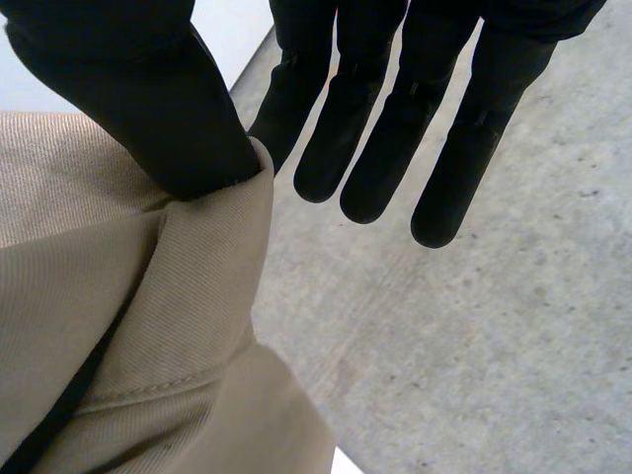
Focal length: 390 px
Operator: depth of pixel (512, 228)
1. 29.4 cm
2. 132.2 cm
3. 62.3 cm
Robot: 3
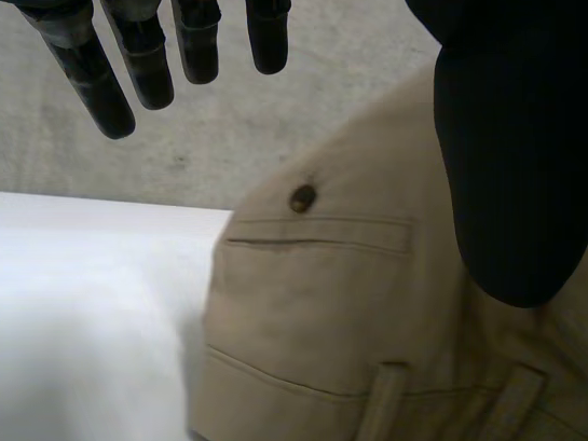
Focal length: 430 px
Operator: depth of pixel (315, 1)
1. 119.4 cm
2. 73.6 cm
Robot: 2
